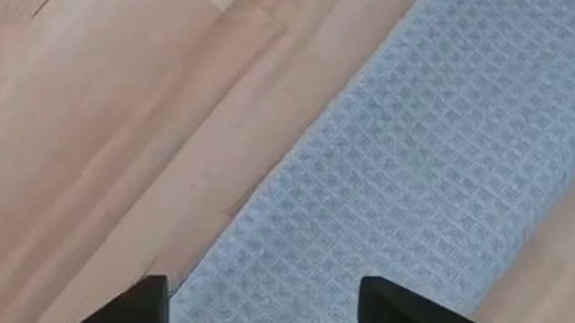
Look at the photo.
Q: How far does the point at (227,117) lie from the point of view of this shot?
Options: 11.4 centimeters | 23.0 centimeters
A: 23.0 centimeters
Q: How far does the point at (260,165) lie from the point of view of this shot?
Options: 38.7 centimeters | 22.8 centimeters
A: 22.8 centimeters
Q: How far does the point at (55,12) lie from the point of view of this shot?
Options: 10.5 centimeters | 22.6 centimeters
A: 22.6 centimeters
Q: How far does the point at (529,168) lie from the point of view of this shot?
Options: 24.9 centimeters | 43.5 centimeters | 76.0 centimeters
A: 24.9 centimeters
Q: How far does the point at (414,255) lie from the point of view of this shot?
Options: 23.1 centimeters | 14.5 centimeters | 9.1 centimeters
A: 23.1 centimeters
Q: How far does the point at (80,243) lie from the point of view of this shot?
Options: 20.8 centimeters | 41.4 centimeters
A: 20.8 centimeters
